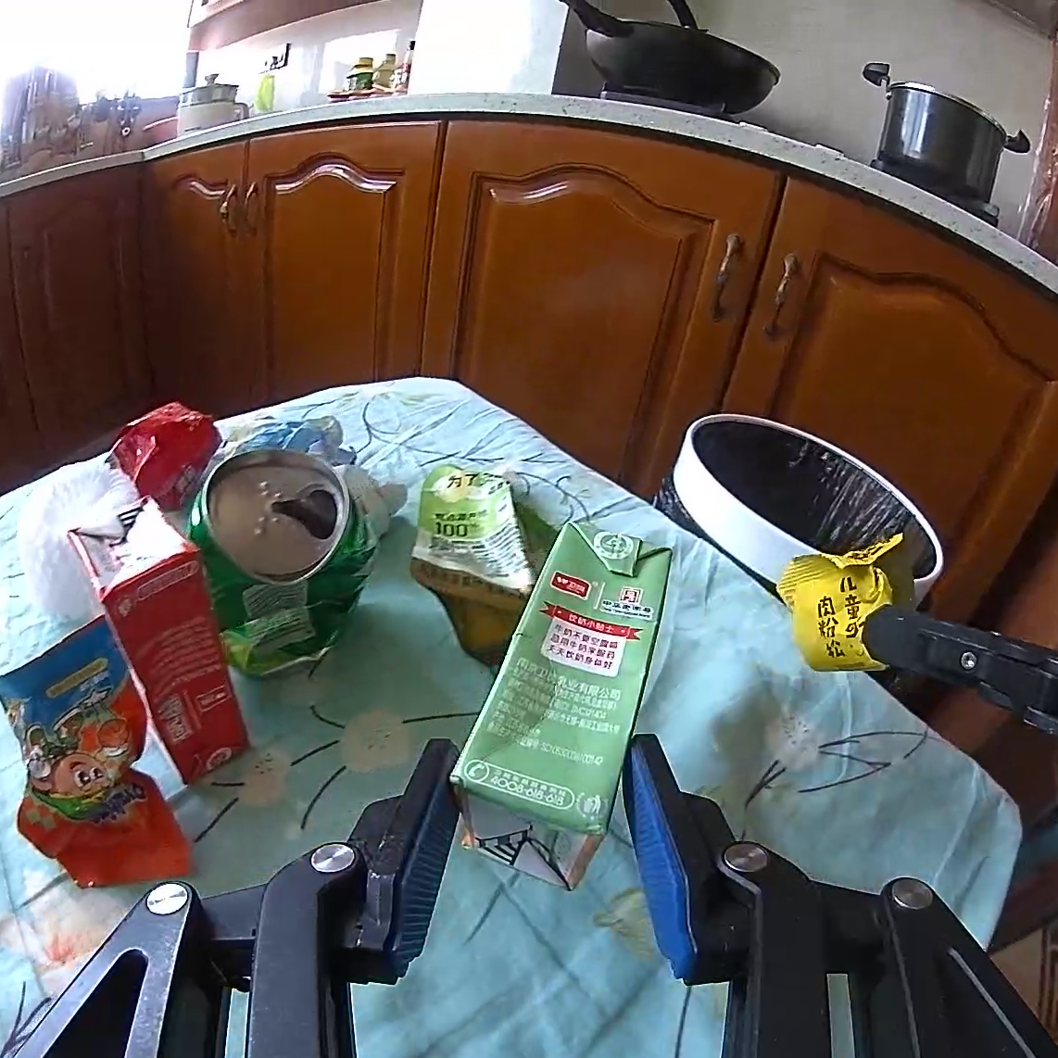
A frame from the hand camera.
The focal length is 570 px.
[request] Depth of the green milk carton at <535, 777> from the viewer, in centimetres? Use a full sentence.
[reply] In this image, the depth of the green milk carton at <535, 777> is roughly 10.6 cm.
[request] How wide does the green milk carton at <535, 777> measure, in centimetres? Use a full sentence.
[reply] The width of the green milk carton at <535, 777> is 3.1 cm.
